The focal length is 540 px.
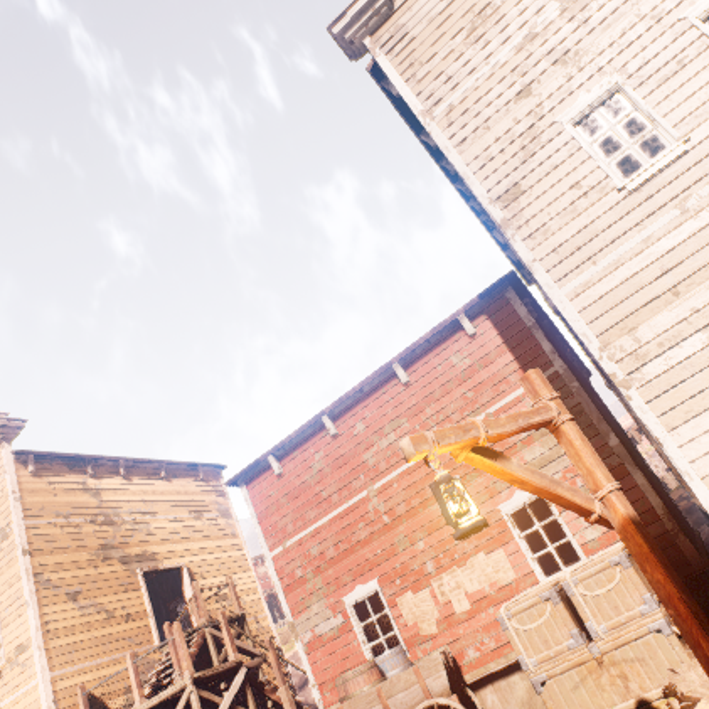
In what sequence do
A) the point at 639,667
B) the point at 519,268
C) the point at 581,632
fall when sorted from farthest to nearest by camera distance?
the point at 519,268 > the point at 581,632 > the point at 639,667

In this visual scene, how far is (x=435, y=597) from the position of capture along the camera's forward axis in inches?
405

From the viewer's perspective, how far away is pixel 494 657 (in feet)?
30.9

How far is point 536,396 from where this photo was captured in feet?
14.5

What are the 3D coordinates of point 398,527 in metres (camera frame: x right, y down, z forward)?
(0.94, 3.66, 11.04)

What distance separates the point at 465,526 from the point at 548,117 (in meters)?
7.16

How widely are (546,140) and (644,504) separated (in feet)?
20.1

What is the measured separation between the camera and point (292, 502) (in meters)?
12.6

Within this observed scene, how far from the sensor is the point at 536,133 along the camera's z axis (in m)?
8.22

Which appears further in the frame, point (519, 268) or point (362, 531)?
point (519, 268)

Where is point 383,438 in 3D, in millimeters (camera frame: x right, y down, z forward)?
(659, 1887, 11720)

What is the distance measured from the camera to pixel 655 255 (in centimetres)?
689

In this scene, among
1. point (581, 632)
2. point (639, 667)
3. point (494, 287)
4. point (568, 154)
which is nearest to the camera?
point (639, 667)

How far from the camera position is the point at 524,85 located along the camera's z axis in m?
8.52

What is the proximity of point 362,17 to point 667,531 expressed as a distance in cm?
1068

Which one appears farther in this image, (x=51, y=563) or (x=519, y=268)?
(x=519, y=268)

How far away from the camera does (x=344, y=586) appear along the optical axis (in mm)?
11381

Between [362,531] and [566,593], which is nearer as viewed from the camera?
[566,593]

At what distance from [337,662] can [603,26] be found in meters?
12.4

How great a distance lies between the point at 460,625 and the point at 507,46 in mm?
10202

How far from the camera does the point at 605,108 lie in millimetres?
10778

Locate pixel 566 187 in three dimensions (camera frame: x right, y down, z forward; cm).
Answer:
(309, -239, 776)

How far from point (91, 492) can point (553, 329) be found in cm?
1459
